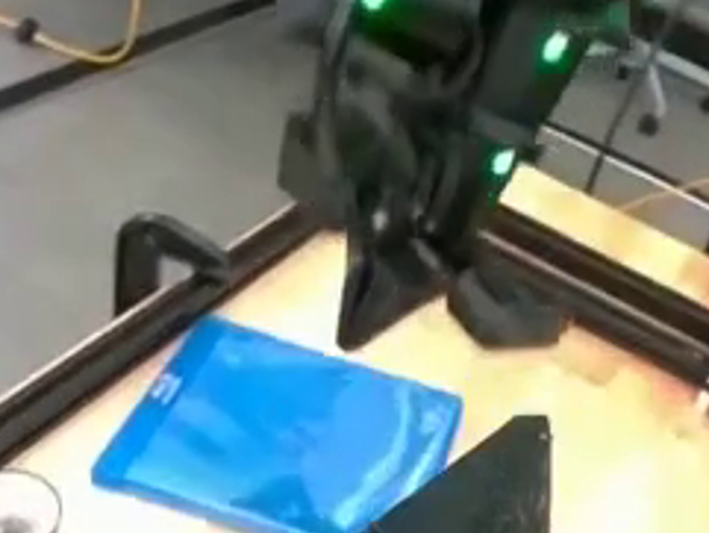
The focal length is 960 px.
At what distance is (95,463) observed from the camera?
54.1cm

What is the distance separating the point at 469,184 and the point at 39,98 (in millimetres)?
2225

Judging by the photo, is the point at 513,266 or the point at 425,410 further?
the point at 513,266

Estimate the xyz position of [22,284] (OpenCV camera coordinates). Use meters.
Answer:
(-0.601, 0.035, 1.957)

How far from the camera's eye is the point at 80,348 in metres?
0.588

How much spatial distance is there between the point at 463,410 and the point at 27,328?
1.403 meters

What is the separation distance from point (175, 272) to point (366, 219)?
293 mm

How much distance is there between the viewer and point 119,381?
59.2 centimetres

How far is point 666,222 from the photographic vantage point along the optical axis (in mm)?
2480

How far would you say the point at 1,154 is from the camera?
2.278m

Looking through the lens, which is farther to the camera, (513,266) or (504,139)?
(513,266)

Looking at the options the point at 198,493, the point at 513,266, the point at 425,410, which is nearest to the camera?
the point at 198,493

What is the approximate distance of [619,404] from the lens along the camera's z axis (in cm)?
64.5

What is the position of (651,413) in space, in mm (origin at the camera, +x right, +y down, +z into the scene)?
(209, 104, 644)

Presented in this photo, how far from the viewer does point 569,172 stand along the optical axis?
2.618 m

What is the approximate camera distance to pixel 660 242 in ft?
2.647

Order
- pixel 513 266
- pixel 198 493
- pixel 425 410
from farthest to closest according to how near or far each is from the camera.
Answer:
1. pixel 513 266
2. pixel 425 410
3. pixel 198 493

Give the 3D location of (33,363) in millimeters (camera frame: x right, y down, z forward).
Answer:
(-535, 170, 1800)

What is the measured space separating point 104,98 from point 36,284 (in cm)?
72.5

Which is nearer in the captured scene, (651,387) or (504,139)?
(504,139)

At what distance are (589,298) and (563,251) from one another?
2.06 inches

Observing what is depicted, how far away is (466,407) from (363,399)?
6.8cm

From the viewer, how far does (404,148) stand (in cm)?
39.9
